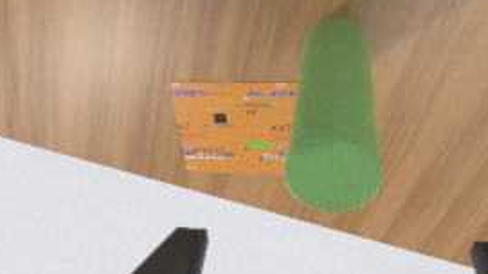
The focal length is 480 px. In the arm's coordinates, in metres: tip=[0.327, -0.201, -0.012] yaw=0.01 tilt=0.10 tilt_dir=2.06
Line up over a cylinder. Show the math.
Cylinder: pixel (334, 121)
Where the gripper would land: (339, 191)
Gap right in the image: about -0.003 m
Gap up in the image: about 0.018 m
Image right, in the arm's axes = (cos(yaw), sin(yaw)) = (cos(0.01), sin(0.01)) = (1.000, 0.010)
Image up, in the arm's axes = (-sin(yaw), cos(yaw)) = (-0.010, 1.000)
Move = gap right * image right + gap up * image up = -0.003 * (1.000, 0.010) + 0.018 * (-0.010, 1.000) = (-0.003, 0.018) m
Goal = tip + move = (0.327, -0.201) + (-0.003, 0.018) = (0.324, -0.183) m
Distance to move = sqrt((-0.003)^2 + 0.018^2) = 0.018 m
Lined up before moving (within 0.02 m)? 0.018 < 0.02, so yes
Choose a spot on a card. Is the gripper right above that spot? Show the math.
Card: pixel (234, 125)
Where the gripper would land: (339, 191)
Gap right in the image: about -0.048 m
Gap up in the image: about -0.040 m (as if seen from straight overhead; perspective puts the point's pixel above the landing spot)
Image right, in the arm's axes = (cos(yaw), sin(yaw)) = (cos(0.01), sin(0.01)) = (1.000, 0.010)
Image up, in the arm's axes = (-sin(yaw), cos(yaw)) = (-0.010, 1.000)
Move = gap right * image right + gap up * image up = -0.048 * (1.000, 0.010) + (-0.040) * (-0.010, 1.000) = (-0.048, -0.040) m
Goal = tip + move = (0.327, -0.201) + (-0.048, -0.040) = (0.279, -0.241) m
Distance to move = sqrt((-0.048)^2 + (-0.040)^2) = 0.062 m
Lined up (within 0.02 m)? 0.062 >= 0.02, so no
